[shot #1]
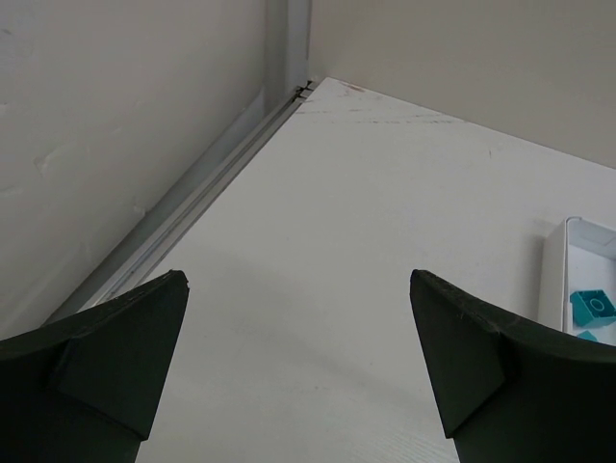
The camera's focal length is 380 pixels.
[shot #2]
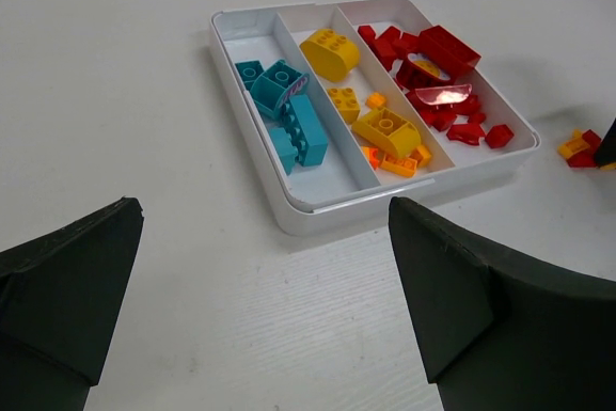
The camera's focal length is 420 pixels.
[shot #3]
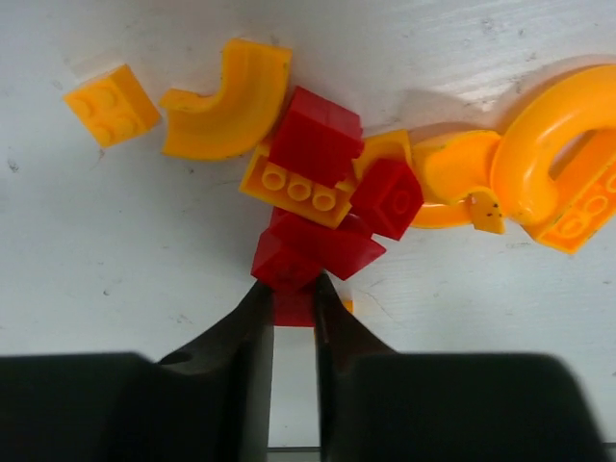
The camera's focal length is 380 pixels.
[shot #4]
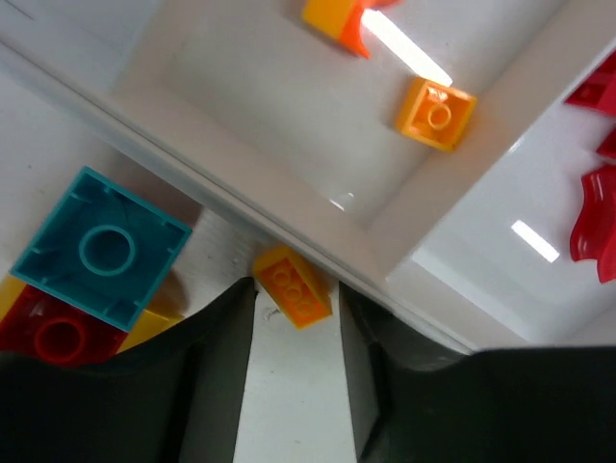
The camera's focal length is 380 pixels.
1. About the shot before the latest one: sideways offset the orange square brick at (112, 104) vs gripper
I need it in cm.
left 4.5cm
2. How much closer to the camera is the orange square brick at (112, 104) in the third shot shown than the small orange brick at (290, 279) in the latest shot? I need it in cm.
3.8cm
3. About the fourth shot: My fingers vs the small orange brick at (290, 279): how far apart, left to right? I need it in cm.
left 0.2cm
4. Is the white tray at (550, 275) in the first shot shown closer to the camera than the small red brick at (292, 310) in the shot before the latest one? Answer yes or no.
no
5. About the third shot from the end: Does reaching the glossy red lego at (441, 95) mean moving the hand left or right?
right
